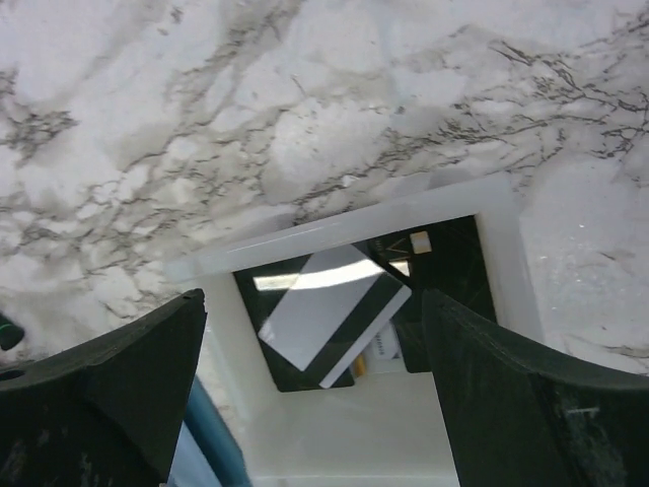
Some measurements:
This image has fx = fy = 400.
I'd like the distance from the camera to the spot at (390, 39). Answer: 0.191m
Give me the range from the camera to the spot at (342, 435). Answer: 0.212m
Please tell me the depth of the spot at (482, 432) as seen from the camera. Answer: 0.091m
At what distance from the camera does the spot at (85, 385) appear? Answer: 0.077m
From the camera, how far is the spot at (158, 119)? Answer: 0.242m
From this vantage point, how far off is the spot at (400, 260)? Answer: 0.215m
